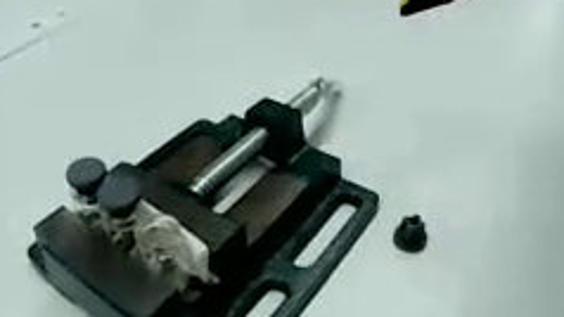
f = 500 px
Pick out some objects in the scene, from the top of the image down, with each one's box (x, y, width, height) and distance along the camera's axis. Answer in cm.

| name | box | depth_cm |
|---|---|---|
| small black knob | [66, 156, 41, 47] | 19.8 |
| small black knob | [97, 163, 48, 55] | 19.1 |
| small black knob | [393, 215, 34, 38] | 25.1 |

